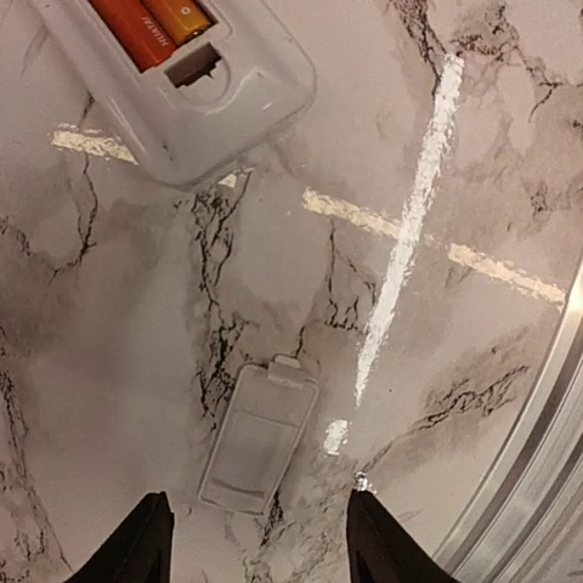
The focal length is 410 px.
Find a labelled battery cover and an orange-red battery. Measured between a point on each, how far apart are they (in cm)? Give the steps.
Labelled battery cover: pixel (269, 409), depth ≈ 12.0 cm
Orange-red battery: pixel (129, 18), depth ≈ 8.0 cm
Offset across the image ≈ 10.7 cm
Depth offset = 12.0 - 8.0 = 4.0 cm
Total distance = sqrt(offset across the image^2 + depth offset^2) = sqrt(10.7^2 + 4.0^2) = 11.4 cm
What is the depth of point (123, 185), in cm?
10.8
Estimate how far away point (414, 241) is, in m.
0.11
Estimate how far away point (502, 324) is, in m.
0.11
